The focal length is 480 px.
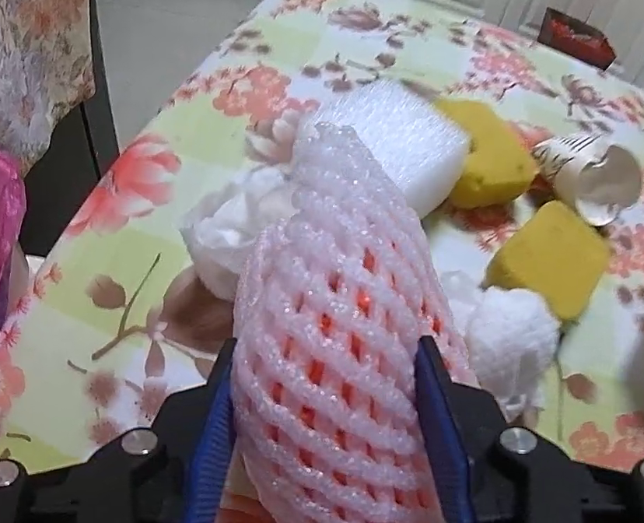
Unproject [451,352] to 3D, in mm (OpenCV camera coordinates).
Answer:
(32, 23, 116)

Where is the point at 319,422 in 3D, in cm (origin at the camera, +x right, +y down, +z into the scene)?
(-0.1, 3.4, 9.8)

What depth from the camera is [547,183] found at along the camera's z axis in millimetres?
284

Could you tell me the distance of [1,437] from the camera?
15.8 centimetres

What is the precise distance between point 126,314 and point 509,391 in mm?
165

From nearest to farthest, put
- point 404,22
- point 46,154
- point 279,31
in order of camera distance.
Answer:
1. point 279,31
2. point 404,22
3. point 46,154

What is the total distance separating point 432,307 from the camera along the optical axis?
0.383ft

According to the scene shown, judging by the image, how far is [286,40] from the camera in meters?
0.342

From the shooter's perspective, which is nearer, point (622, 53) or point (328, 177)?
point (328, 177)

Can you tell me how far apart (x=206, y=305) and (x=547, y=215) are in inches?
6.86

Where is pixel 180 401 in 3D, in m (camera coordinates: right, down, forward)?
(-0.030, 0.030, 0.095)

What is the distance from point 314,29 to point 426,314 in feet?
1.039

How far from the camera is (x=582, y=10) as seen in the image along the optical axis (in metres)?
1.317

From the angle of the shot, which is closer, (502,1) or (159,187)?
(159,187)

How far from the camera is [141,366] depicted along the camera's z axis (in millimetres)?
189

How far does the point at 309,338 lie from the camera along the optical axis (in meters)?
0.101

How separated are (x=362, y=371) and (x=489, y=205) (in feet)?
0.658

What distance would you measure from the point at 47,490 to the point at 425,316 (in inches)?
3.63

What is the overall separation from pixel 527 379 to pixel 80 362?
186mm

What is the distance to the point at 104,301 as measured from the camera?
0.662ft

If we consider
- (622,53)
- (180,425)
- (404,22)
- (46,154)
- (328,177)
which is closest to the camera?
(180,425)

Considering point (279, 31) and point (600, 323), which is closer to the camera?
point (600, 323)

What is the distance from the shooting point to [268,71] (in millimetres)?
313
